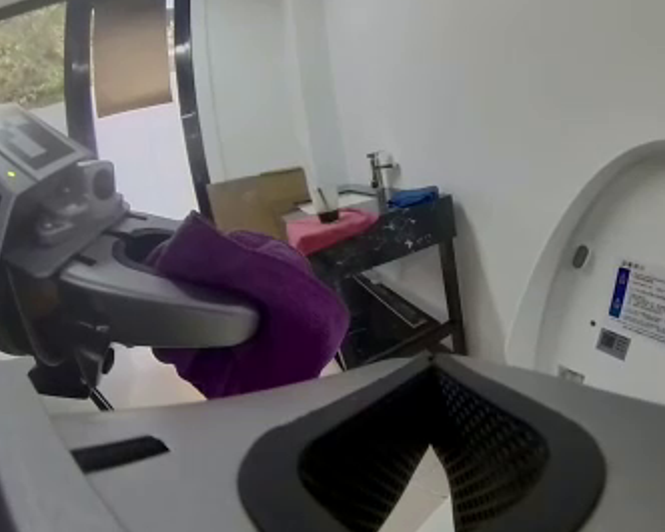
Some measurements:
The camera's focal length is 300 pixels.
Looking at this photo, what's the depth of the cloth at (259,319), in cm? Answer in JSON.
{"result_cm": 17.8}
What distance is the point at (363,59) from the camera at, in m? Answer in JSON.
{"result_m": 1.231}
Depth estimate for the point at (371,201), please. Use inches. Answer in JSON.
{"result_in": 44.3}
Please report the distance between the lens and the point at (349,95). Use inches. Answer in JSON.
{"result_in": 58.6}
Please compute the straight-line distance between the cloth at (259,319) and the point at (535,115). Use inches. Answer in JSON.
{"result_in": 28.2}
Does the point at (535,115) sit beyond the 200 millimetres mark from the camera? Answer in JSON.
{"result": true}
